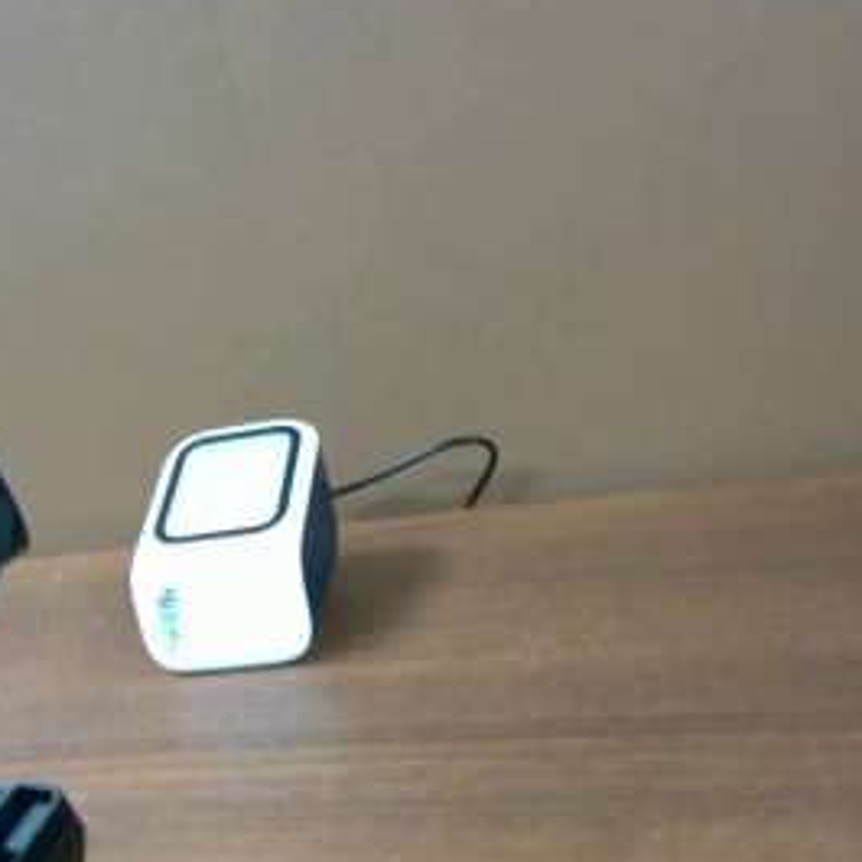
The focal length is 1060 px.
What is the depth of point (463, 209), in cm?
58.9
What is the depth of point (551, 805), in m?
0.392
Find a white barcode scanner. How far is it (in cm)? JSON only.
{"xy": [239, 538], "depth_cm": 52.0}
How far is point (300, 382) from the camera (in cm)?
65.5
